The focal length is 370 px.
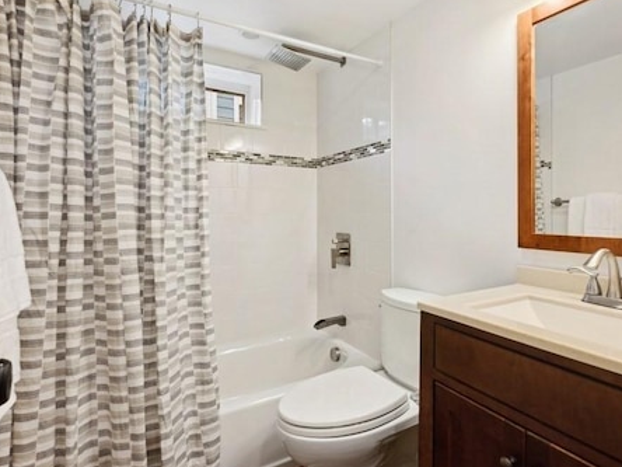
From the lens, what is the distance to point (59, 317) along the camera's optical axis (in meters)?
1.46

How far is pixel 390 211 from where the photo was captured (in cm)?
196

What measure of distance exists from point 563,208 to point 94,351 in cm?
178

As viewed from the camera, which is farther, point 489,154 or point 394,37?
point 394,37

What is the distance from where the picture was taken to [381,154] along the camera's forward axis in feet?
6.57

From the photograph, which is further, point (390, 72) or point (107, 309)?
point (390, 72)

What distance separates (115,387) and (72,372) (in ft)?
0.51

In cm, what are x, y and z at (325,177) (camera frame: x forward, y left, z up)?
(257, -12, 40)

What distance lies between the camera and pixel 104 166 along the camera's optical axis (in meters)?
1.47

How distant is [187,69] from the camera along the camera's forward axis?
164 centimetres

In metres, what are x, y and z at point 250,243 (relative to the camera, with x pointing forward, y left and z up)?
(2.48, 0.38, -0.06)

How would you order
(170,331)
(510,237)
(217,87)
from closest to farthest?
(510,237) < (170,331) < (217,87)

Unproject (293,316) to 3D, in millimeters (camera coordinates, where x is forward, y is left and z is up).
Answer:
(2639, 105, -568)

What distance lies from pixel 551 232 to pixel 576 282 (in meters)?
0.18

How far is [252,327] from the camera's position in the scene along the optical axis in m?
2.50

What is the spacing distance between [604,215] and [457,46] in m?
0.93

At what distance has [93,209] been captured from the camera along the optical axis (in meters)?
1.50

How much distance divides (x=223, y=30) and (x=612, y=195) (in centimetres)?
202

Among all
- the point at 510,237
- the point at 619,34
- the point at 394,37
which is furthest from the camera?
the point at 394,37

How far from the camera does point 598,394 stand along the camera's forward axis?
0.63 meters

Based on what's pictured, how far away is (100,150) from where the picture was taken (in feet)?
4.83

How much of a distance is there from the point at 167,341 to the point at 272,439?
2.38ft

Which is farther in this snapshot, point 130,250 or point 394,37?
point 394,37
